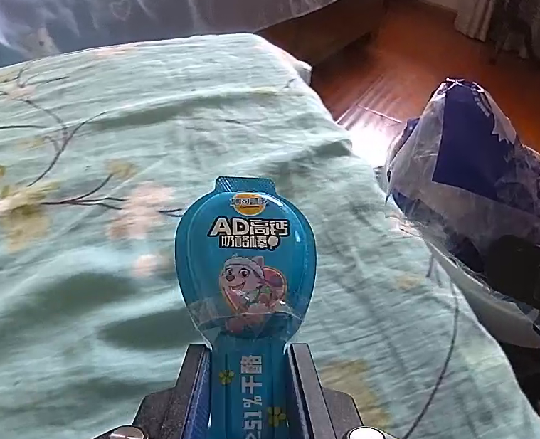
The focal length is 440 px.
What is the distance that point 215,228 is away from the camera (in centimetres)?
13.4

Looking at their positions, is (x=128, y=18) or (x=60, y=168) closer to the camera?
(x=60, y=168)

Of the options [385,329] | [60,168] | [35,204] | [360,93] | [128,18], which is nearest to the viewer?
[385,329]

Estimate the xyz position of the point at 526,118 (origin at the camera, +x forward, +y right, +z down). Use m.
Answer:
(1.457, 0.991, -0.399)

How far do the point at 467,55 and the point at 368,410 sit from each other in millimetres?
2102

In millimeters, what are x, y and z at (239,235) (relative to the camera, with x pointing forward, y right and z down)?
(133, -9, 5)

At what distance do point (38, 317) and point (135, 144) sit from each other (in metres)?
0.130

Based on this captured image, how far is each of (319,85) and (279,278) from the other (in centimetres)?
133.4

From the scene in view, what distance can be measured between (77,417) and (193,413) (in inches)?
3.14

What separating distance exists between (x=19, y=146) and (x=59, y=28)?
0.330 meters

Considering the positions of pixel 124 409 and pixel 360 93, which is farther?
pixel 360 93

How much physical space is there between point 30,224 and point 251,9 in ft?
2.567

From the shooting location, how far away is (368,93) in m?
1.380

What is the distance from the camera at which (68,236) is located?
0.201 m

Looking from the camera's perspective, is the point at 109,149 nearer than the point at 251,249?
No

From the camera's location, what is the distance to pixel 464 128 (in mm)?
133

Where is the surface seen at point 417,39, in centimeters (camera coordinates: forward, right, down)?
(187.8, 70.5, -85.4)

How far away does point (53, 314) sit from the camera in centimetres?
16.8

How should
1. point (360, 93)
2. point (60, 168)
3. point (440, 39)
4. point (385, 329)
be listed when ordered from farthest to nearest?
point (440, 39), point (360, 93), point (60, 168), point (385, 329)

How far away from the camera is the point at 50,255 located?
0.191 metres

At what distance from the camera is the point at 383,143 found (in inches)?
46.14

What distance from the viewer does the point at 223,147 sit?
0.860ft

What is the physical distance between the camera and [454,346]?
168 millimetres
